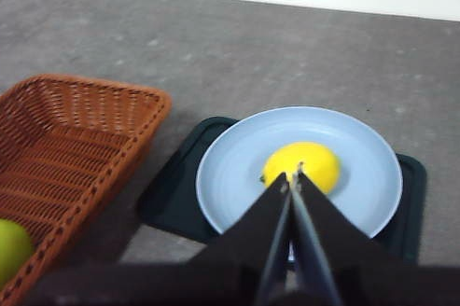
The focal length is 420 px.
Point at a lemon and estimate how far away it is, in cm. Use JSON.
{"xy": [319, 163], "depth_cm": 38.8}
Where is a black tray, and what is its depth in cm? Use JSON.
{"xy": [168, 206], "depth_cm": 41.7}
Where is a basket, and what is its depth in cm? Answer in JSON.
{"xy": [69, 136], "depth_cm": 49.7}
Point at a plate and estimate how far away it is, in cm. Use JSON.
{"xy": [368, 191], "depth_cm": 41.7}
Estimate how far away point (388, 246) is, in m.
0.373
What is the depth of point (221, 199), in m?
0.410
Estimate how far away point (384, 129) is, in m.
0.511
